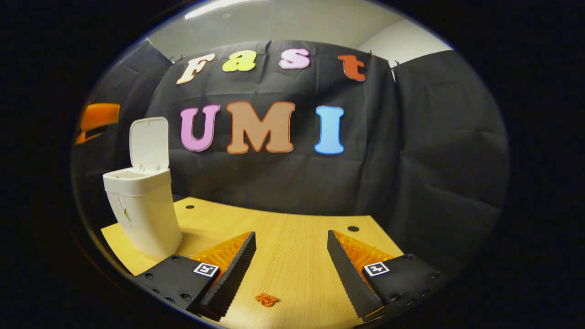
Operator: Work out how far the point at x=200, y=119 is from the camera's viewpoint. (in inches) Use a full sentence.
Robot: Looking through the camera, the point at x=200, y=119 is about 27.6 inches away.
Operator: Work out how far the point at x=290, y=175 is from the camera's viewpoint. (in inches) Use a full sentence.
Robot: Looking through the camera, the point at x=290, y=175 is about 29.5 inches away.
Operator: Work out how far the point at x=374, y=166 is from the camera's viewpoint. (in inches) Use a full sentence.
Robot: Looking through the camera, the point at x=374, y=166 is about 27.8 inches away.
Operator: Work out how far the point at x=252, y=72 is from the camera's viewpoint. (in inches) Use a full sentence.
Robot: Looking through the camera, the point at x=252, y=72 is about 26.2 inches away.
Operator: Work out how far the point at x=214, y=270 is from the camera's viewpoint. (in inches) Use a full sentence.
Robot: Looking through the camera, the point at x=214, y=270 is about 2.7 inches away.
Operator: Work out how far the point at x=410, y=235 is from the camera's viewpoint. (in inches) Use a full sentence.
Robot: Looking through the camera, the point at x=410, y=235 is about 22.9 inches away.
